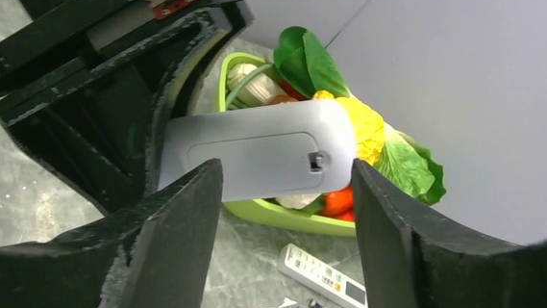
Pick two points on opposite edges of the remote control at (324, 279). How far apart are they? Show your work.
Physical size ≈ 3.8 cm
Opposite edges: (317, 292), (331, 268)
Size in pixels = √((331 - 317)² + (292 - 268)²) = 28 px
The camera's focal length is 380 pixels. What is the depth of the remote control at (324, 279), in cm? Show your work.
Distance from the camera = focal length · physical size / size in pixels = 380 · 3.8 / 28 = 51.6 cm
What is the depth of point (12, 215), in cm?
35.1
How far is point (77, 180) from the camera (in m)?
0.168
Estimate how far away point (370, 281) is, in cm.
11.0
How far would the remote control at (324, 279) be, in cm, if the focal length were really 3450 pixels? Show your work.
Distance from the camera = focal length · physical size / size in pixels = 3450 · 3.8 / 28 = 468.2 cm
